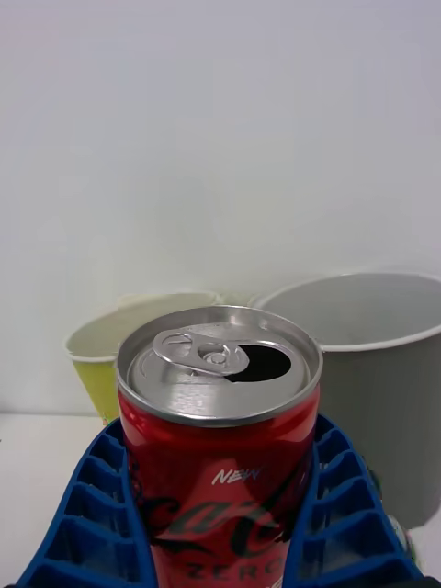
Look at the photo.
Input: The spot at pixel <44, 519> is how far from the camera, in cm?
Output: 47.0 centimetres.
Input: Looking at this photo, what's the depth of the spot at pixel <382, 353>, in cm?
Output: 28.7 centimetres.
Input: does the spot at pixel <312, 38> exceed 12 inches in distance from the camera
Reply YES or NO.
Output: YES.
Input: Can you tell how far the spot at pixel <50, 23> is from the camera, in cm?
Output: 44.1 centimetres.
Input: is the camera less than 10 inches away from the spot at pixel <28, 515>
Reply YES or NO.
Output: NO.
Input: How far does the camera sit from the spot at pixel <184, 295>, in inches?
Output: 20.3 inches.
